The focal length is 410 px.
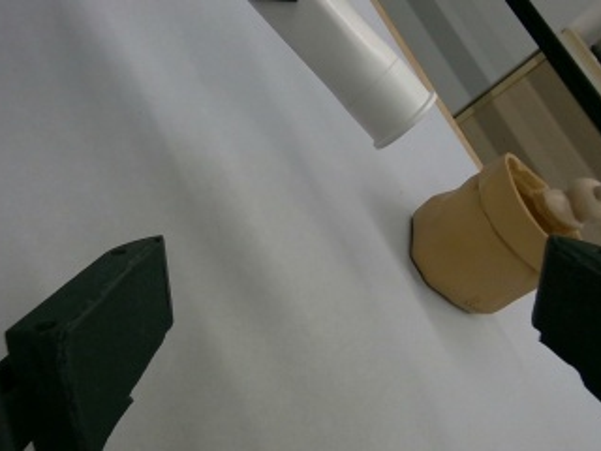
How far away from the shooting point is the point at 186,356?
14.0 centimetres

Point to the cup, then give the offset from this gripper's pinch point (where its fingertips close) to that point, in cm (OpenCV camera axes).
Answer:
(476,247), offset (8.4, 0.6, 11.1)

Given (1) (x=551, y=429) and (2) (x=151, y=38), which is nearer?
(2) (x=151, y=38)

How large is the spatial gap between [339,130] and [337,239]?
0.308 feet

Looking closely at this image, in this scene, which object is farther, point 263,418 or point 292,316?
point 292,316

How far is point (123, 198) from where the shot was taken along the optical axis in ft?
0.508

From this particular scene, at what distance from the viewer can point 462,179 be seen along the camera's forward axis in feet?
1.241

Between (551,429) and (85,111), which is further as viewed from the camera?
(551,429)

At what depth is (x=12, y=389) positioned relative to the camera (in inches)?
2.32

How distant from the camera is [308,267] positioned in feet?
0.646

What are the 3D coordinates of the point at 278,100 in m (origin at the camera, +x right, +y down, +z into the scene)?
(-0.013, -0.077, 0.253)

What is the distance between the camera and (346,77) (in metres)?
0.128

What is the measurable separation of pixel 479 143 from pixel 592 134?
32.0cm

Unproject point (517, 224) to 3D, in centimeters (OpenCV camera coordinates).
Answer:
(11.2, 0.0, 20.6)

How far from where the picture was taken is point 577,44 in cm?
115.4

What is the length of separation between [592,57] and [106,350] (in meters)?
1.522

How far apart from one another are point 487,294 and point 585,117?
47.31 inches

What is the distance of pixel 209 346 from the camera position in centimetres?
14.6
